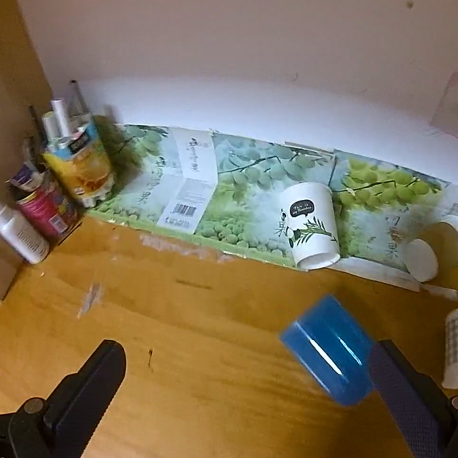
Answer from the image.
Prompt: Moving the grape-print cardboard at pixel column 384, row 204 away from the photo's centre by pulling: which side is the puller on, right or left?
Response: right

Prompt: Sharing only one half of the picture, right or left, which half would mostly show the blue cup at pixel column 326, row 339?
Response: right

